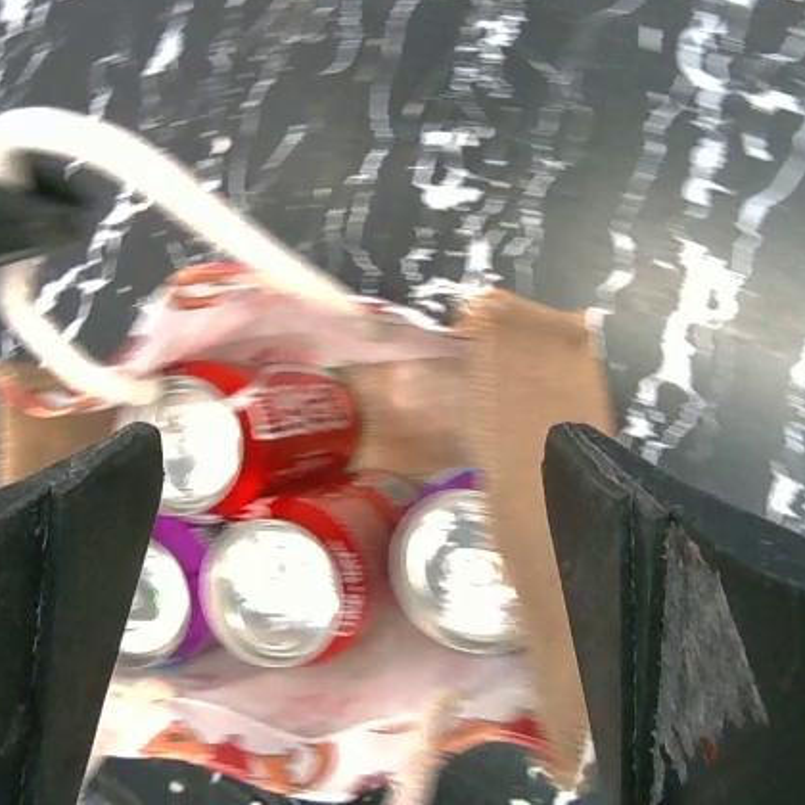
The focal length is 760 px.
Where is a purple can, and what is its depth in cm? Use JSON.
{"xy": [165, 627], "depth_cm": 29.1}
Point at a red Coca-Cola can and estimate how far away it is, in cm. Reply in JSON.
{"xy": [253, 432], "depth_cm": 28.5}
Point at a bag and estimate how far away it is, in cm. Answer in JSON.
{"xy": [505, 401], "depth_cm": 21.5}
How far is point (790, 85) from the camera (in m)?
0.321
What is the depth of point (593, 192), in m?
0.349
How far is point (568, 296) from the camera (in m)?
0.352
